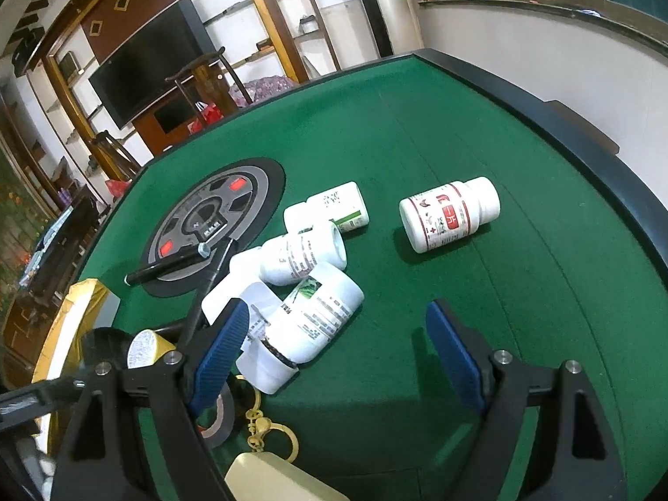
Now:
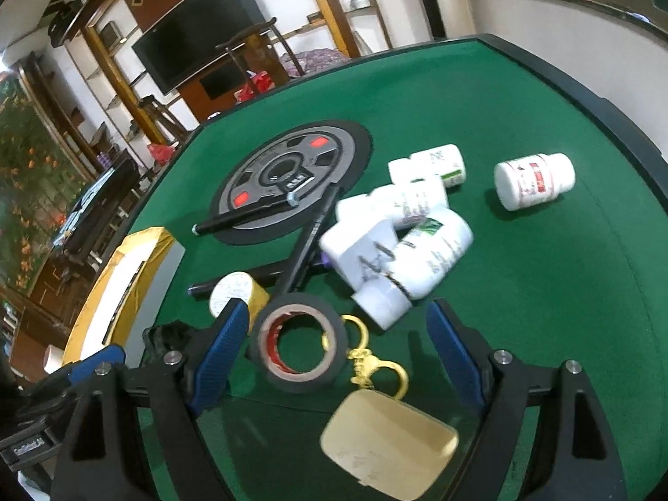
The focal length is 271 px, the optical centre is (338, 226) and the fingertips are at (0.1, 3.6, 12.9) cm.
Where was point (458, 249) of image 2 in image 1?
[341, 309]
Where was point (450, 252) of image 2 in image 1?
[330, 314]
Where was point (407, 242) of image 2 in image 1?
[284, 305]
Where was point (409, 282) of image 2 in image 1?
[286, 348]
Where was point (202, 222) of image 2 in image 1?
[131, 273]
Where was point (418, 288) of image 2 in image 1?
[297, 354]
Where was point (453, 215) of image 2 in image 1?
[335, 271]
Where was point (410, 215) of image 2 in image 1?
[298, 270]
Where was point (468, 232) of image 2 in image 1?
[354, 288]
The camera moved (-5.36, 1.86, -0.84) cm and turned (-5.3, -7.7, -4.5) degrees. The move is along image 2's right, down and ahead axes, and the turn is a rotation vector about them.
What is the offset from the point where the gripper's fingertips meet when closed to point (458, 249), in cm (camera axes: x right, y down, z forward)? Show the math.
Same point in image 1: (341, 309)
Lens distortion: too large to triangulate
Estimated depth ≈ 15.0 cm
Right of the camera ≈ 7.2 cm
Down from the camera ≈ 1.4 cm
Offset = (right, down, depth) - fingertips = (7.2, 1.4, 15.0) - (0.1, 3.6, 12.9) = (7.1, -2.2, 2.1) cm
Between the fingers? no
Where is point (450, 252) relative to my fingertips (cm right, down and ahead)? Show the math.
Same point in image 1: (330, 314)
Lens distortion: too large to triangulate
Estimated depth ≈ 14.8 cm
Right of the camera ≈ 6.6 cm
Down from the camera ≈ 1.5 cm
Offset = (right, down, depth) - fingertips = (6.6, 1.5, 14.8) - (0.1, 3.6, 12.9) = (6.5, -2.1, 1.9) cm
Between the fingers? no
